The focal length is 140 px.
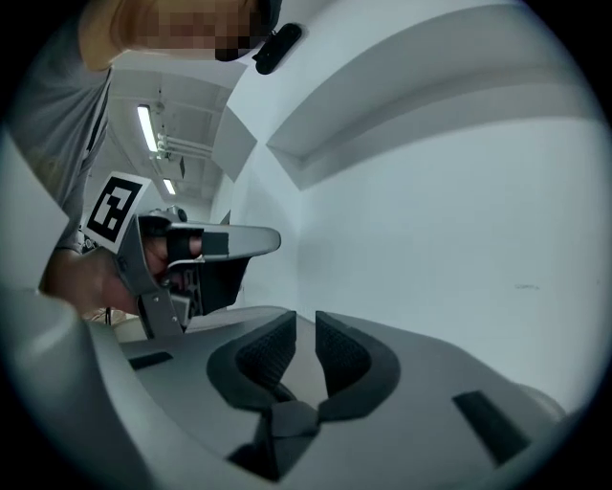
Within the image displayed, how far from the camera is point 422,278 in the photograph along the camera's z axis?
0.717 ft

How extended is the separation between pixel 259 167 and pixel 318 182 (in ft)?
0.666

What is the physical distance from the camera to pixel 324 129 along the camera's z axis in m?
0.377

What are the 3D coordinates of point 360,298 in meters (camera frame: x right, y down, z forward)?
(0.131, 0.128, 0.316)

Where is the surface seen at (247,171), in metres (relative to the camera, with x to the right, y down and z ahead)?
(-0.224, -0.277, 0.502)

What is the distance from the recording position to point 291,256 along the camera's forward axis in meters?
0.491

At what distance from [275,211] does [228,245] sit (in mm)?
370

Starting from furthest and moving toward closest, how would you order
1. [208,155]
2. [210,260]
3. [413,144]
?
[208,155]
[413,144]
[210,260]

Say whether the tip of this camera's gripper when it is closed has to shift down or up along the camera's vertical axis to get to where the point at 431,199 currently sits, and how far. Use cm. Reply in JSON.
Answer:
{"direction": "up", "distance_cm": 13.4}

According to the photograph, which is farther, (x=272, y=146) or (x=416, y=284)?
(x=272, y=146)

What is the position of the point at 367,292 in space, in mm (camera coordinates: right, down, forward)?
(141, 110, 304)

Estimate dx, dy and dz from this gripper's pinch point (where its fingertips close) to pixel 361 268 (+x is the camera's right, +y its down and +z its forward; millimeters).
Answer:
(139, 4, 215)

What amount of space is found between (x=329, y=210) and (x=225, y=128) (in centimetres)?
54.0

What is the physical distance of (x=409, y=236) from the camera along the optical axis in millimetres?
241

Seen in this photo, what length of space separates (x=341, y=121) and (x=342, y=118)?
0.011 metres

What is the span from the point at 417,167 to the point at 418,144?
0.056m

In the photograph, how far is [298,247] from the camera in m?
0.512

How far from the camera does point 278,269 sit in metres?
0.460

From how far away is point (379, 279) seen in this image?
0.938 feet

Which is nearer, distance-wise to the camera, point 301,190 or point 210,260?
point 210,260

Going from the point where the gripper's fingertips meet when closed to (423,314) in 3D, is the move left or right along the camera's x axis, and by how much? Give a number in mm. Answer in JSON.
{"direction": "right", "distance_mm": 225}

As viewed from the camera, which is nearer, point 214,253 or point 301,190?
point 214,253

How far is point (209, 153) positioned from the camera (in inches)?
78.55

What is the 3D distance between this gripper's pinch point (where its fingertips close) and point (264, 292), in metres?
0.356

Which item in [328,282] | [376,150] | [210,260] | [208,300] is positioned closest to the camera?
[210,260]

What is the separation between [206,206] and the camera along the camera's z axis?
14.248 ft

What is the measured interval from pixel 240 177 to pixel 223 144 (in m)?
0.179
